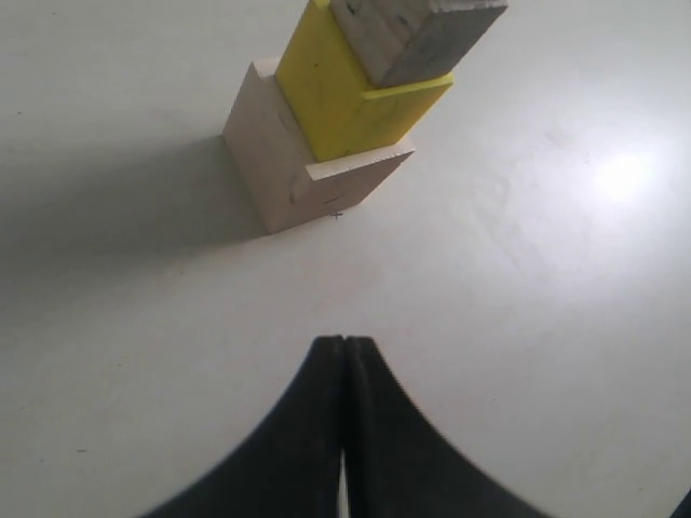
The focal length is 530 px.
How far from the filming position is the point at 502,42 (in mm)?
545

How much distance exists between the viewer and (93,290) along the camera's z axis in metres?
0.298

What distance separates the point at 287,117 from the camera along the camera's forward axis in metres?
0.298

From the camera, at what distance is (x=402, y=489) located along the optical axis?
0.064 metres

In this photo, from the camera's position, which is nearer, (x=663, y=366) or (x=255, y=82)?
(x=255, y=82)

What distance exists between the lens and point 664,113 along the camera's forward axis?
0.624 metres

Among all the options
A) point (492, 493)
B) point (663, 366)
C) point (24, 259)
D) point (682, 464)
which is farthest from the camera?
point (663, 366)

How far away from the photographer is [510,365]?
399mm

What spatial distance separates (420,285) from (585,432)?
16.9 centimetres

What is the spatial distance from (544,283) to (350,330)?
0.188 m

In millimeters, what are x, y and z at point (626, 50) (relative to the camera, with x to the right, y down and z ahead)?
(338, -221, 641)

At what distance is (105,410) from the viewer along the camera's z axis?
28.0 centimetres

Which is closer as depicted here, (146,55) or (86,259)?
(86,259)

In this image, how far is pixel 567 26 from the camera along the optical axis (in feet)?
1.987

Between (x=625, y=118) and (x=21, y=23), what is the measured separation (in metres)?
0.568

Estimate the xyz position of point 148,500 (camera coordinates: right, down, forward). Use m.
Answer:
(-0.099, 0.135, 0.273)

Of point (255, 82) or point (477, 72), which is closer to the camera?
point (255, 82)

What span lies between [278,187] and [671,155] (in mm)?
492

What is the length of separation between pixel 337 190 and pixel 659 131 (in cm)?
46.1

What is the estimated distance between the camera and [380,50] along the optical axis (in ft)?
0.782

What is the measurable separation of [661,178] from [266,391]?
0.486 meters

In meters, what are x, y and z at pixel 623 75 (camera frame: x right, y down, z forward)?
(0.322, -0.185, 0.618)

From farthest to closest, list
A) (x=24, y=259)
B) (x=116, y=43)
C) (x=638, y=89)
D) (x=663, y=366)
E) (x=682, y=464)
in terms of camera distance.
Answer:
(x=638, y=89), (x=663, y=366), (x=682, y=464), (x=116, y=43), (x=24, y=259)
